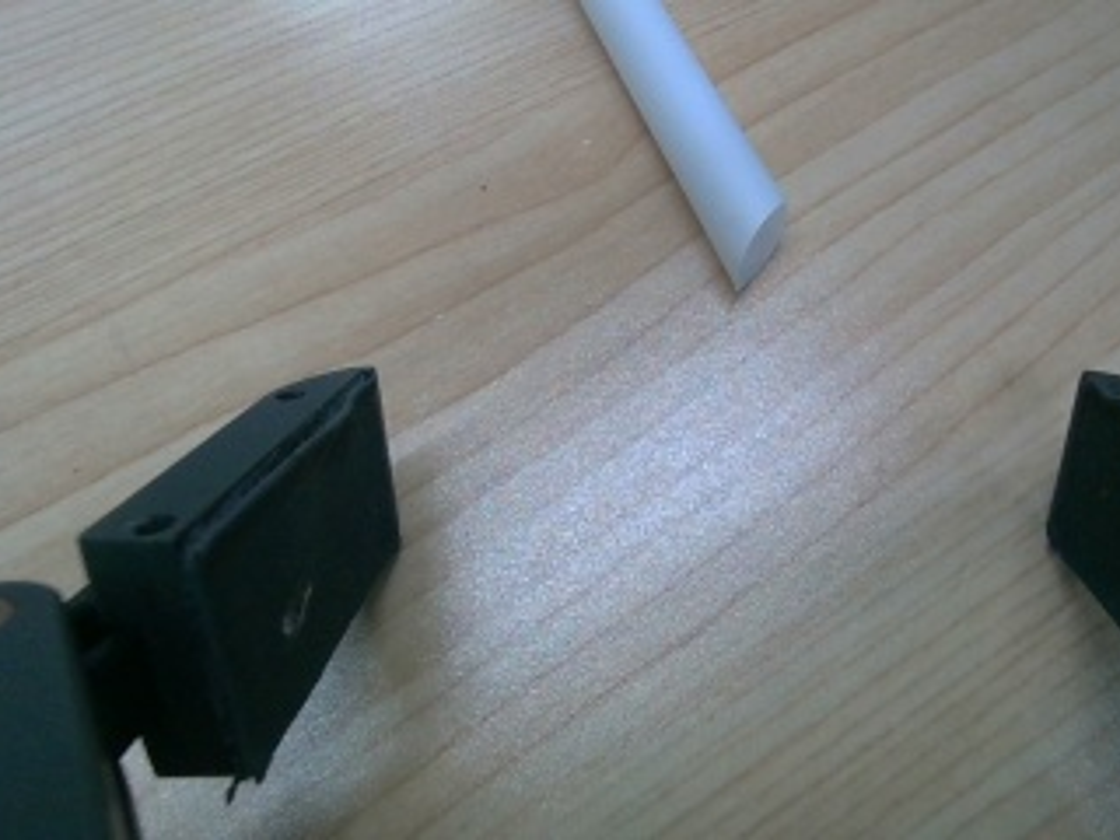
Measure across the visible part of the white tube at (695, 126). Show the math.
True size ≈ 1.1 cm
Edge pixels: (662, 145), (726, 110)
Size in pixels = √((726 − 662)² + (145 − 110)²) = 73 px
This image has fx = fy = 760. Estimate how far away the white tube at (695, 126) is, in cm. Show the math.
Depth = focal length × true size / size in pixels = 760 × 1.1 / 73 = 11.5 cm
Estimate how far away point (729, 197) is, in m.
0.114
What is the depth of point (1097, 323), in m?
0.115
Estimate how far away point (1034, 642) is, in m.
0.097
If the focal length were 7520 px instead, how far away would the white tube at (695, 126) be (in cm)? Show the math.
Depth = focal length × true size / size in pixels = 7520 × 1.1 / 73 = 113.3 cm
